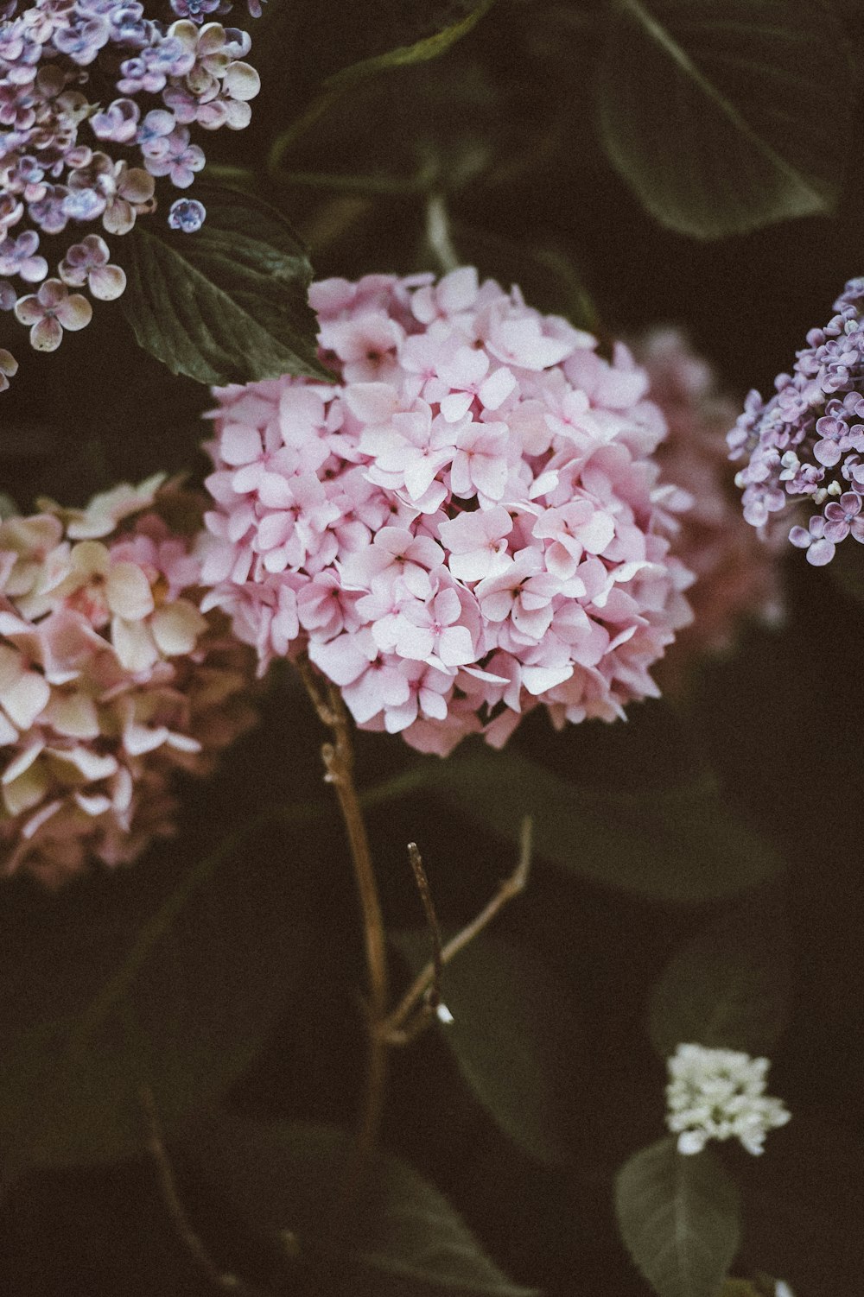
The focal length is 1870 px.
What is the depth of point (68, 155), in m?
0.468
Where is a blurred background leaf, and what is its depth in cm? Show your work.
Location: (613, 829)
Edge pixels: (428, 777), (776, 873)
Apparent size = sqrt((776 - 428)**2 + (873 - 777)**2) = 361 px
Actual size ~ 12.5 cm
Distance from the camera = focal length * actual size / apparent size = 1870 * 12.5 / 361 = 64.8 cm
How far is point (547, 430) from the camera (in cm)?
50.8
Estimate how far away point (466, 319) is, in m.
0.532
